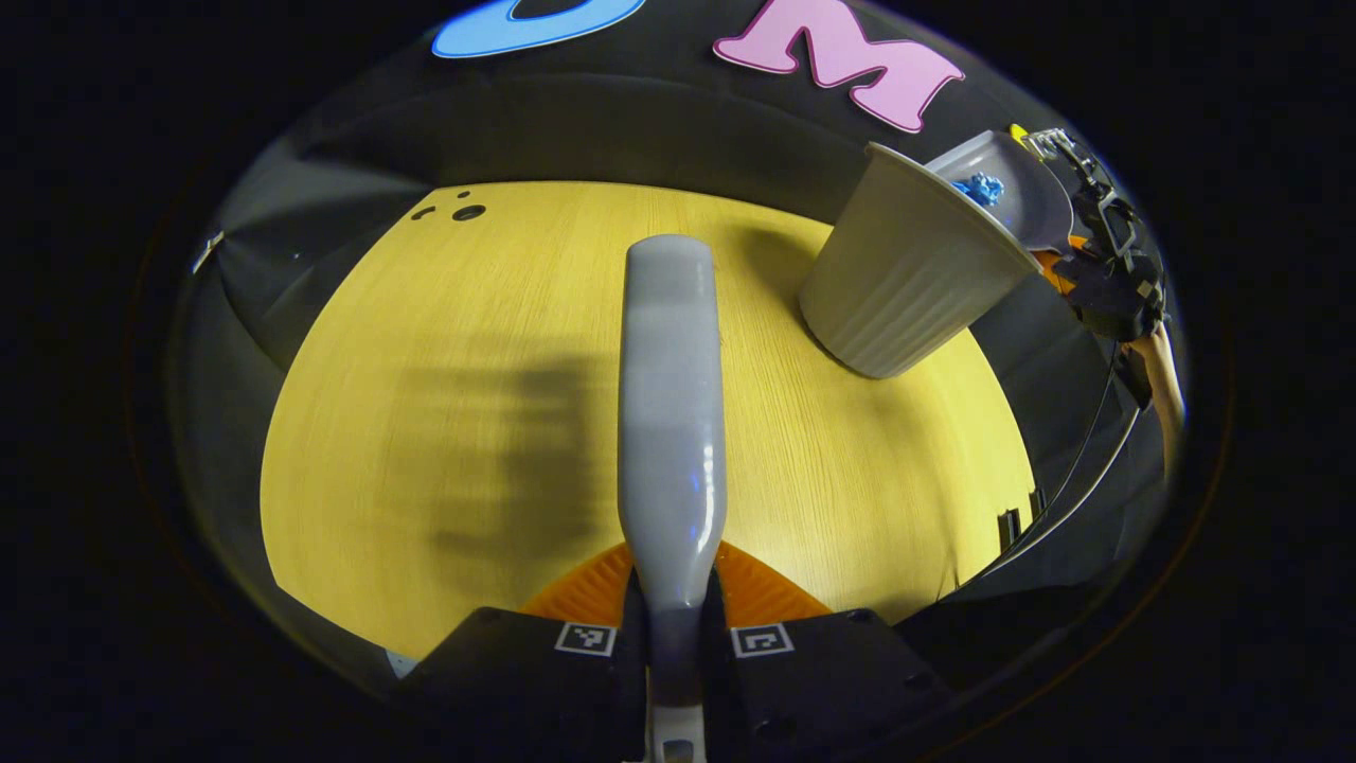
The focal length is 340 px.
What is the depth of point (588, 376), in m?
0.269
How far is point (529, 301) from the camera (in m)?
0.299
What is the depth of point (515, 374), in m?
0.256
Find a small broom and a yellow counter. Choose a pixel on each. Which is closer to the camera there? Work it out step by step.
Small broom: at (672, 403), depth ≈ 10.8 cm
Yellow counter: at (445, 425), depth ≈ 21.9 cm
Depths: 10.8 < 21.9
Closer to the camera: small broom
